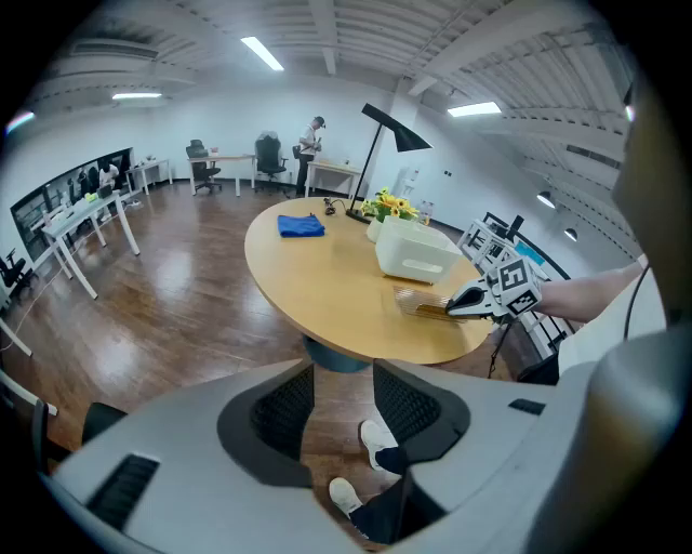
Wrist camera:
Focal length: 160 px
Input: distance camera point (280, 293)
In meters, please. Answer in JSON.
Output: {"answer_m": 0.282}
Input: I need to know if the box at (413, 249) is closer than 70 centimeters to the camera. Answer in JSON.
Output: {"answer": true}
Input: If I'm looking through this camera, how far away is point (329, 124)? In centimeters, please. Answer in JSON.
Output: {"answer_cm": 256.9}
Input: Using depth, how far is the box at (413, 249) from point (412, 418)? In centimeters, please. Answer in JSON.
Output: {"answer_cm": 33.1}
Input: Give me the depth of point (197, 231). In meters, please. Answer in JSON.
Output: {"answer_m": 1.514}
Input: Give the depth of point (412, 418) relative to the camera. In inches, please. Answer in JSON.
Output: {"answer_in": 2.5}
